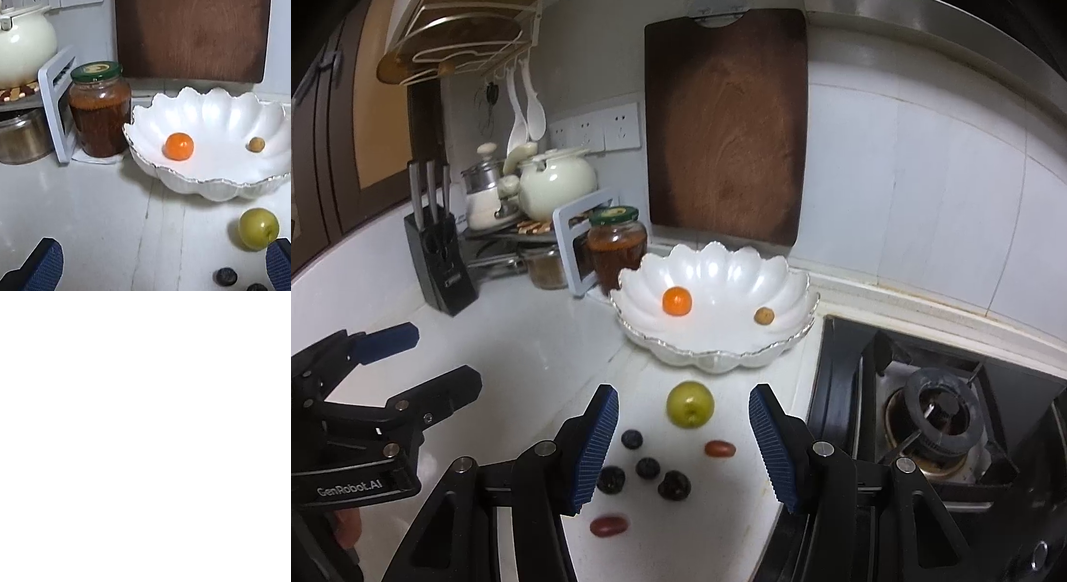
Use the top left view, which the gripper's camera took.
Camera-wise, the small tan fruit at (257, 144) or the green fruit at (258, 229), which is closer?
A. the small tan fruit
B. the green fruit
B
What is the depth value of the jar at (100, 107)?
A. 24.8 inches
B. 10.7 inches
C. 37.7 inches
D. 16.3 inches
D
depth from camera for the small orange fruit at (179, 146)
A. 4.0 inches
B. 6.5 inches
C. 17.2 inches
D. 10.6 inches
C
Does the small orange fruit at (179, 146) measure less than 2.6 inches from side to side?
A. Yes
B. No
A
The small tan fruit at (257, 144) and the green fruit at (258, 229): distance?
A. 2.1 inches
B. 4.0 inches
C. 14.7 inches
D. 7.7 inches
D
